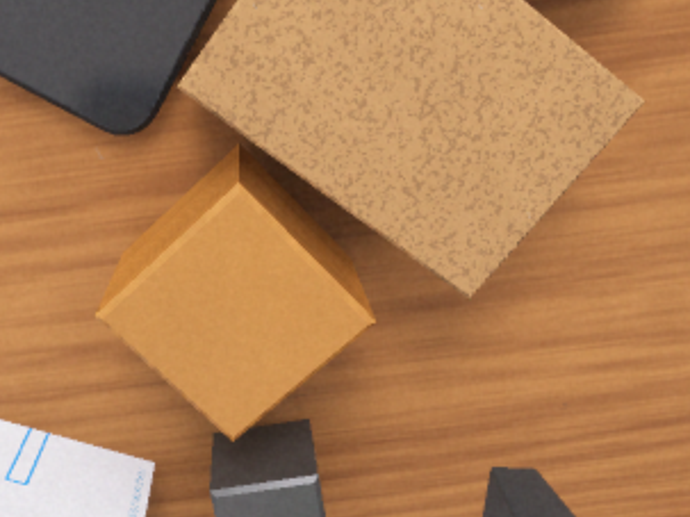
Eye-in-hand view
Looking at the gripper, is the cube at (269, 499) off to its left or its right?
right
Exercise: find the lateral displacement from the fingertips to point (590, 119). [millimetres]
right by 84
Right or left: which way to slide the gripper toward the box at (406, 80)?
right
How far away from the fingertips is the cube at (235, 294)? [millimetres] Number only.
68
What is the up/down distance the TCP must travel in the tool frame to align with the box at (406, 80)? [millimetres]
up by 49
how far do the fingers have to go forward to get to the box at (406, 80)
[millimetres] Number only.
71
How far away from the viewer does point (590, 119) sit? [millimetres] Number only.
154
